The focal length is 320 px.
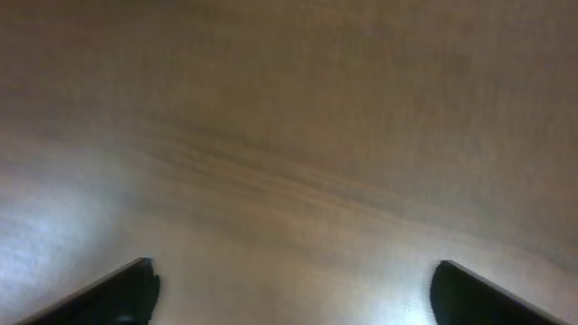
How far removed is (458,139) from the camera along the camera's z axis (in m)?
0.28

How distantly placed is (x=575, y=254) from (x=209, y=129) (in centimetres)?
35.9

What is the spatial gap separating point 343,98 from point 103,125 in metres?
0.25

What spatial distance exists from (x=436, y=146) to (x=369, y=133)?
63 millimetres

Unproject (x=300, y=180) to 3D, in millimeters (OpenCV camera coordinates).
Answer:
(11, 18, 306)

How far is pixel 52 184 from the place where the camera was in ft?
1.12

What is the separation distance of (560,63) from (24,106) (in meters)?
0.53

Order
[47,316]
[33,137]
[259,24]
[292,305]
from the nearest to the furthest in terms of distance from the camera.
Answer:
[47,316], [259,24], [292,305], [33,137]

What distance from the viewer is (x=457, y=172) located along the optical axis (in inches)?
11.28

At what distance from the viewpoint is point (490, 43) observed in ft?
0.90

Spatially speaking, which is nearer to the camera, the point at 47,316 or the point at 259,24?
the point at 47,316

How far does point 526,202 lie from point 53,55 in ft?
1.60

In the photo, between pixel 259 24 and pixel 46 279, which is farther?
pixel 46 279

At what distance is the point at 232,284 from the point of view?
32.6cm

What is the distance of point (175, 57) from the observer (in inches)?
12.27

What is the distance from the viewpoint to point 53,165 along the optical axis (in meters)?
0.34

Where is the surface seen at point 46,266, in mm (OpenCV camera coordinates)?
(-272, 116, 354)

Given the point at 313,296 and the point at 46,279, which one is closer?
the point at 313,296

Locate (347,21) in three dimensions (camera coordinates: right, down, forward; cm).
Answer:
(5.4, -13.0, 28.7)

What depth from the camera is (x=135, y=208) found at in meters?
0.33

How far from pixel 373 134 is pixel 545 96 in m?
0.15

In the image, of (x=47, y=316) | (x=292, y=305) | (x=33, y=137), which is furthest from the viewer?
(x=33, y=137)

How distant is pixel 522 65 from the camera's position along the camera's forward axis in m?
0.27
